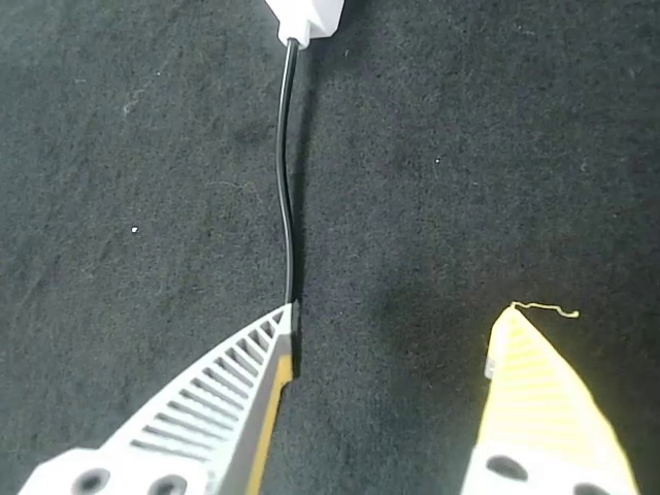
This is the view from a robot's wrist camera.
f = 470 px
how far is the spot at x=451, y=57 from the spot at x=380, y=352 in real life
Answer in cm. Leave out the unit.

10.3

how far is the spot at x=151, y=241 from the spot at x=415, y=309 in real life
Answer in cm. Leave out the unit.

10.7

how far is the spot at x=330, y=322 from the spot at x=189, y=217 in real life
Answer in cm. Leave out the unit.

7.1

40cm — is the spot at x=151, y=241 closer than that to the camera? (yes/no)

Yes.

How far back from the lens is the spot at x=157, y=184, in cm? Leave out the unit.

19.2

